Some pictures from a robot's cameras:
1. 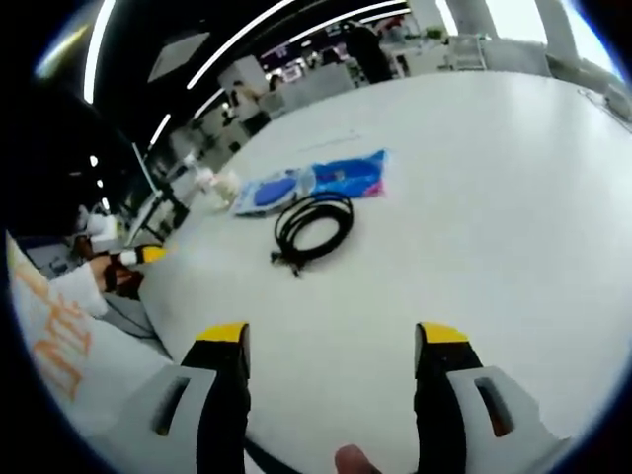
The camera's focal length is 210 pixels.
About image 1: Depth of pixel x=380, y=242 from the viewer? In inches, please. 9.2in
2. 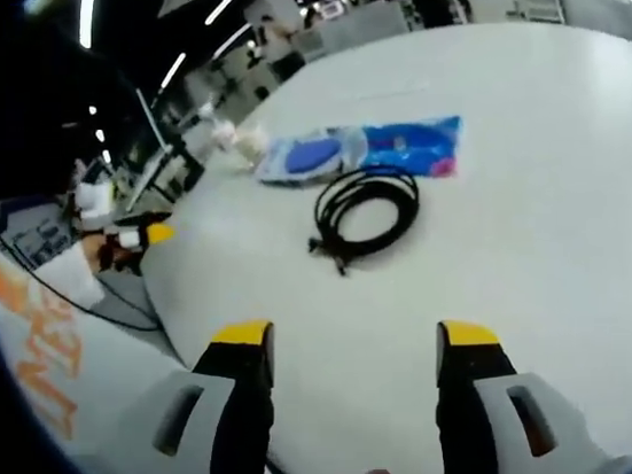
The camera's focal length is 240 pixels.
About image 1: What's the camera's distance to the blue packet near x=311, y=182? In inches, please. 13.9in
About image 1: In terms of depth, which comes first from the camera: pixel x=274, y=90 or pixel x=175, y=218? pixel x=175, y=218
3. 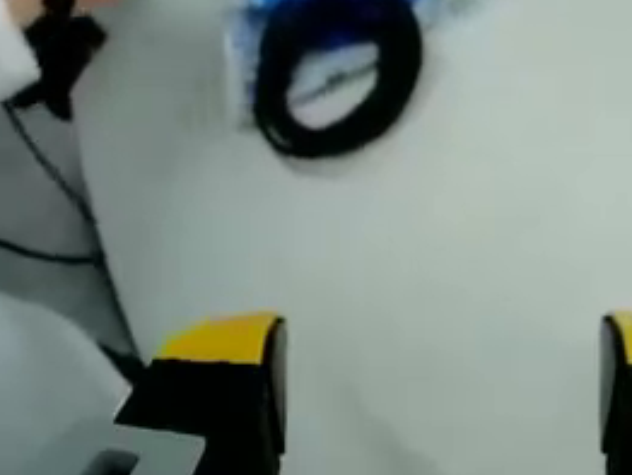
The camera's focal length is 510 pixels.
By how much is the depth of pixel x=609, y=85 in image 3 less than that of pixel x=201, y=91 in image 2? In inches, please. 138.9in
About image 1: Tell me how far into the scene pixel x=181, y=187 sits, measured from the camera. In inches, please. 70.5in
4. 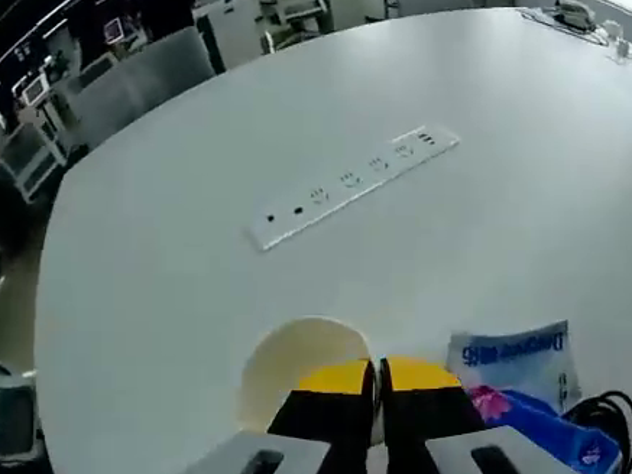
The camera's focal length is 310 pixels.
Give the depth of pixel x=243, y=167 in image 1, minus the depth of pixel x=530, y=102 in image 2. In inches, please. 19.5in
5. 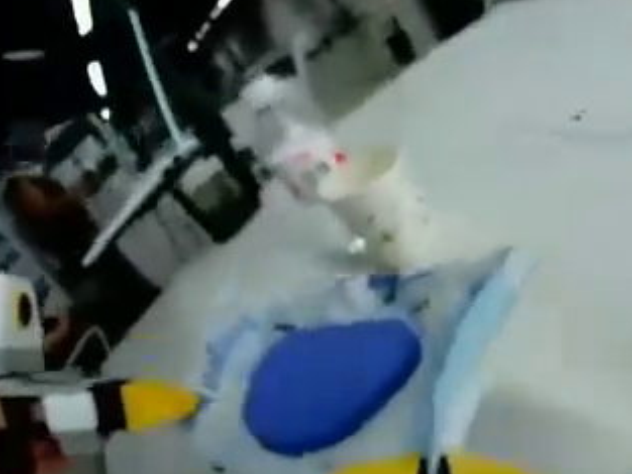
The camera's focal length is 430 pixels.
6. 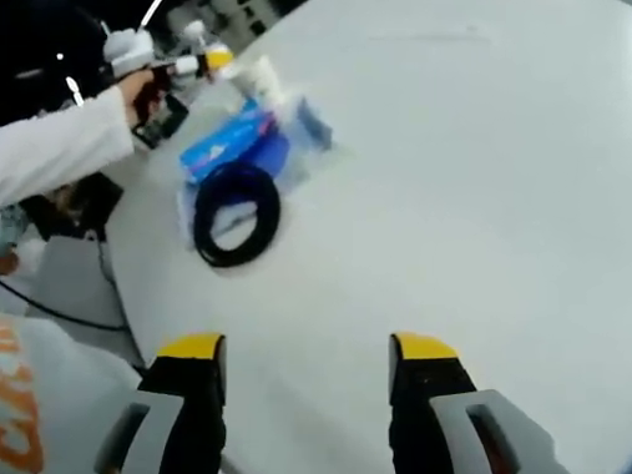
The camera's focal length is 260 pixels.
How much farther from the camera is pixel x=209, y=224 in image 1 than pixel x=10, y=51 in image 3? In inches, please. 9.6in
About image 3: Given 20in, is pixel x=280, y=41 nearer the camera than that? yes
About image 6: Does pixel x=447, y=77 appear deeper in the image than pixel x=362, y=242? yes
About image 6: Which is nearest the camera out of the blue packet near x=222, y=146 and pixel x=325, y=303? pixel x=325, y=303
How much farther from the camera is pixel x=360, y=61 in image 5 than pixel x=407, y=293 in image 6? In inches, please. 164.2in
